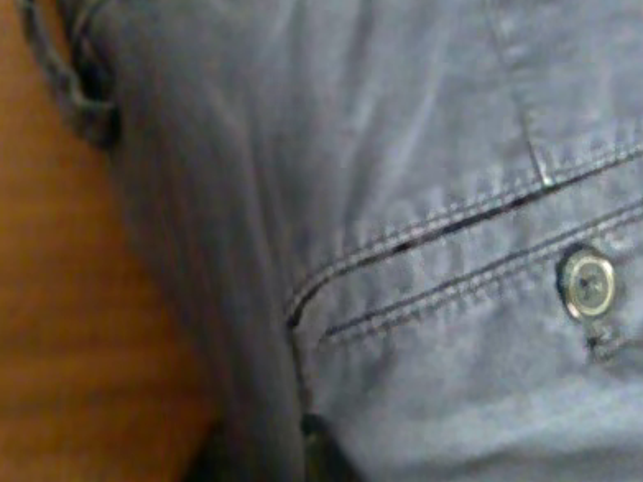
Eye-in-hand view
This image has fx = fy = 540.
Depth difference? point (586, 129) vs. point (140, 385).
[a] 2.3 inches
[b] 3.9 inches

[a]

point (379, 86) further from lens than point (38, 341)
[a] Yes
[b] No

[a]

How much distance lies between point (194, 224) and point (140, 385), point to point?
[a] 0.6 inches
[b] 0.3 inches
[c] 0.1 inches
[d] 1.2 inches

[d]

